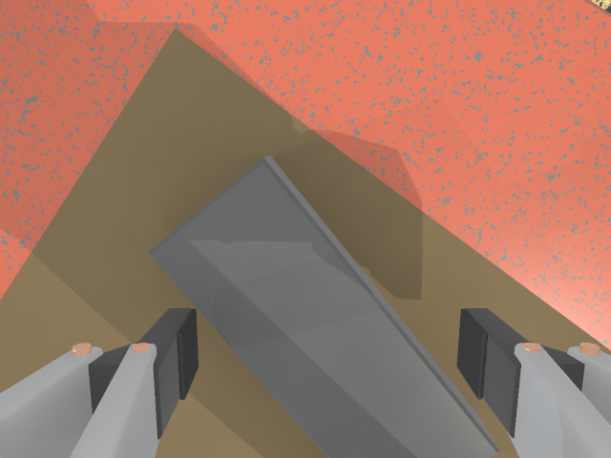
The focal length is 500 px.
Q1. In this picture, how far from the camera is pixel (446, 49)?
A1. 17.9 cm

Q2. How far is pixel (104, 95) to the block seen at (316, 326)?
A2. 11.5 cm

Q3. So how far away from us is the block seen at (316, 326) in this picture?
A3. 17.0 cm

Q4. Identify the one closer to the camera: pixel (593, 216) or pixel (242, 202).
A4. pixel (242, 202)

Q5. How far into the scene is pixel (104, 95), counting from the camera?
A5. 18.4 cm

Q6. What's the distance from my viewpoint to pixel (212, 26)?
A6. 17.9 cm

Q7. What's the distance to pixel (170, 108) from the camera position?
A7. 18.4 cm

